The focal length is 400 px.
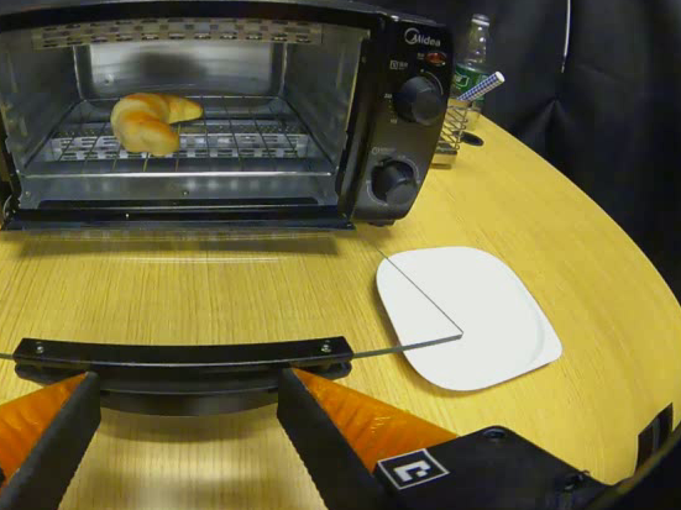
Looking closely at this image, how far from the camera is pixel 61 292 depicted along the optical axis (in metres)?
0.200

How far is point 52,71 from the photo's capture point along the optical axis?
0.765 feet

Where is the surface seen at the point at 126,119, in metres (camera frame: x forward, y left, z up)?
(0.225, 0.141, 0.106)

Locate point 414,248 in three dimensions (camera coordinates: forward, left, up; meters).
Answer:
(0.313, -0.060, 0.004)

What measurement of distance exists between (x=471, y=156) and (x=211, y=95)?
13.27 inches

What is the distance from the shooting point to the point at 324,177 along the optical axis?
27.9cm

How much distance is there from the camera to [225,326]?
0.219 m

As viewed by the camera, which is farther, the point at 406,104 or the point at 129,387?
the point at 406,104

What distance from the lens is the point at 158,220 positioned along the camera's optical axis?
9.35 inches

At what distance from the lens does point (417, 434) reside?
0.106 m

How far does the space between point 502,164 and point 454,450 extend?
18.95 inches

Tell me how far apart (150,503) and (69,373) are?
0.082 meters

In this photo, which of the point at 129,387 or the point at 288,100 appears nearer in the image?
the point at 129,387

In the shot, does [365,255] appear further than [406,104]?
Yes

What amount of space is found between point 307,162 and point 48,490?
0.912 feet

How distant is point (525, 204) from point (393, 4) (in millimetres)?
471

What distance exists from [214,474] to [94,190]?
0.723ft

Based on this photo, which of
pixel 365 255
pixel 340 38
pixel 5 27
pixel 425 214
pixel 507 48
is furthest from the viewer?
pixel 507 48

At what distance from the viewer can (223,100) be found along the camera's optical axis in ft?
1.259

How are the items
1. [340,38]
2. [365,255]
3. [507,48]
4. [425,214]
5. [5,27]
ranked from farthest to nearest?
[507,48] > [425,214] > [365,255] > [340,38] > [5,27]

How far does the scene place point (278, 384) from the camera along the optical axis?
0.484 ft

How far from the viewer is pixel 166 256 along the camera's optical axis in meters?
0.248

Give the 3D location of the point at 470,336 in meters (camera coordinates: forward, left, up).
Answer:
(0.248, -0.089, -0.060)
